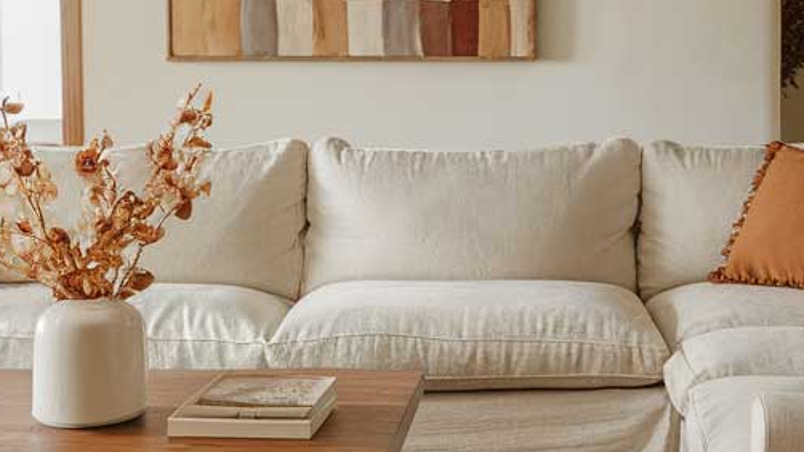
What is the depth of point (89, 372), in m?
3.018
